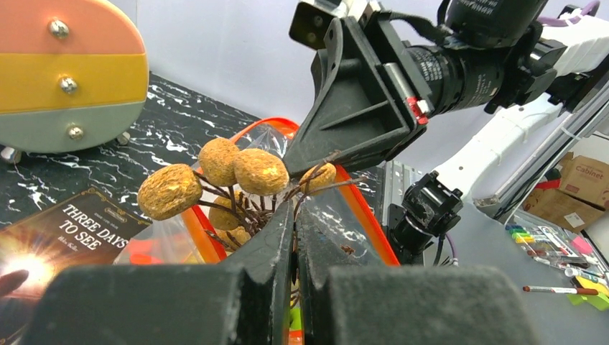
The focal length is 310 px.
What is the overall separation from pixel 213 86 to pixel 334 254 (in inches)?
32.34

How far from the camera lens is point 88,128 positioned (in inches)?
18.90

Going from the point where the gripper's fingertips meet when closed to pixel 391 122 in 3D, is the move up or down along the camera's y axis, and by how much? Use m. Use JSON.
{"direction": "up", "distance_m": 0.053}

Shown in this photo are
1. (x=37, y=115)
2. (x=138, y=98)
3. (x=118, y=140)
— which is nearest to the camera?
(x=37, y=115)

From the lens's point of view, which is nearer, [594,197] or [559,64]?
[559,64]

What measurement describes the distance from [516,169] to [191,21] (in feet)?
2.832

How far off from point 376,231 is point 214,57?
0.723 metres

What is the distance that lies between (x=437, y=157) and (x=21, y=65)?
2.662 feet

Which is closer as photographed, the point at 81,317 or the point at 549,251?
the point at 81,317

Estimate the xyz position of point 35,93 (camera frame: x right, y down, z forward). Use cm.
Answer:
(-34.8, -10.8, 40.5)

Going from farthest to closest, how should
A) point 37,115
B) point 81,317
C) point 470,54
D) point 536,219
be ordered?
point 536,219
point 37,115
point 470,54
point 81,317

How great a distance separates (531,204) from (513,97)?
2768 mm

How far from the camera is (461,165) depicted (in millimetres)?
486

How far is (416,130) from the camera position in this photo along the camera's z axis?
193mm

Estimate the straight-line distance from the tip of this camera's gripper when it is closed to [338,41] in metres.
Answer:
0.129

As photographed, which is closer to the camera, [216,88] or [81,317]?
[81,317]

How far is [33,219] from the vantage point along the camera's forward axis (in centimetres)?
39.1

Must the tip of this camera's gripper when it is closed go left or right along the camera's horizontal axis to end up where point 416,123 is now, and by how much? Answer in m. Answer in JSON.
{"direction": "right", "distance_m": 0.074}

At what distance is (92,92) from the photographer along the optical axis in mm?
451

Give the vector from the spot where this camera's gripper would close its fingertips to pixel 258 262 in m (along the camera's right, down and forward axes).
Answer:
(-0.009, 0.004, -0.067)

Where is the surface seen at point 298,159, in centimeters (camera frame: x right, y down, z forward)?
(0.0, -0.9, 18.2)

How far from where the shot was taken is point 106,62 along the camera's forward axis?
44.2 centimetres

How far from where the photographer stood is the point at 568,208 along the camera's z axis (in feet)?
7.824

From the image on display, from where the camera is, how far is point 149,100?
69.8cm

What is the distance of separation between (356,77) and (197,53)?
0.696m

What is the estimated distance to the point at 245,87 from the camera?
0.804 m

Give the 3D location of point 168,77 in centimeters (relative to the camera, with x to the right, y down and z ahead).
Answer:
(-34.3, -25.7, 81.0)
